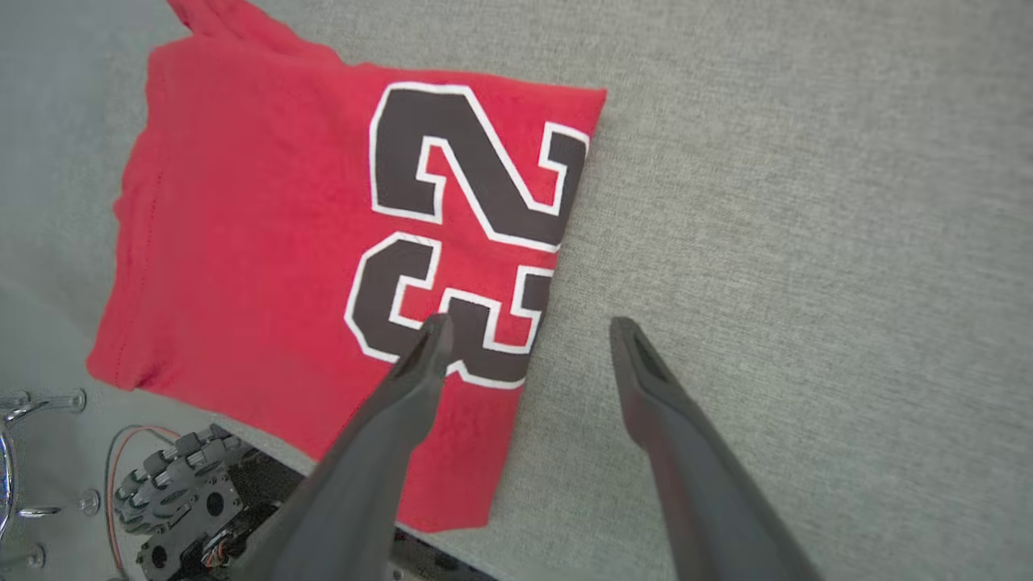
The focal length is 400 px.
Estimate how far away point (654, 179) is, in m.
0.14
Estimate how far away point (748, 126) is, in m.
0.14
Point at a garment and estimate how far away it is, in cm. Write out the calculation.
Position in the image: (258, 219)
Edge pixels: (278, 437), (380, 67)
Size in the image = √((380 - 278)² + (437 - 67)²) = 384 px
Real size ≈ 15.3 cm
Depth = focal length · real size / size in the image = 400 · 15.3 / 384 = 15.9 cm
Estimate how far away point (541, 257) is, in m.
0.13
